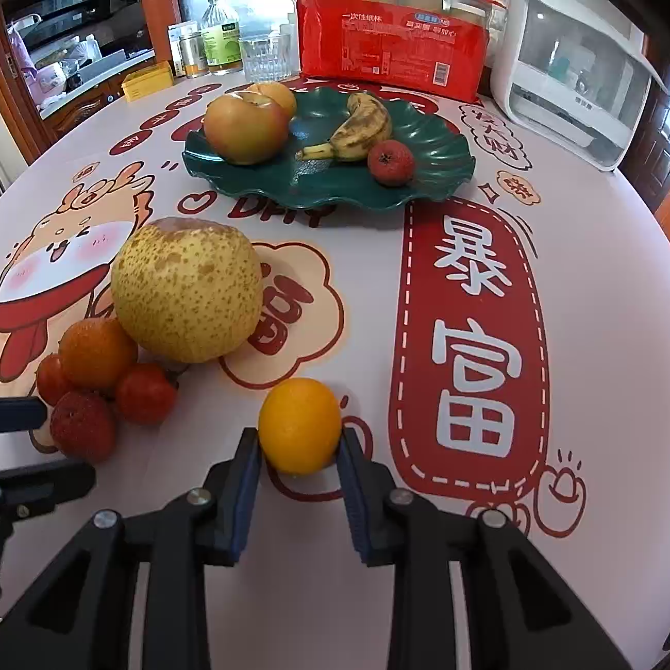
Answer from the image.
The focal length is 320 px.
please estimate depth for the banana
(Unit: cm) No need to be exact. Tell me briefly.
Roughly 18cm.

How wide must the gripper open to fit around the small yellow-orange citrus (cm)? No need to be exact. Tell me briefly.
About 3cm across.

what is distance between the small red fruit seen at 391,161 and the rough red fruit seen at 82,424
(Unit: cm) No need to be exact. Tell me briefly.
Around 23cm, point to point.

What's the as-the-crow-flies distance from the big yellow pear seen at 189,288 to the green plate seen at 441,170 (cm)? No need to be exact. Tell me briefly.
Estimated: 20cm.

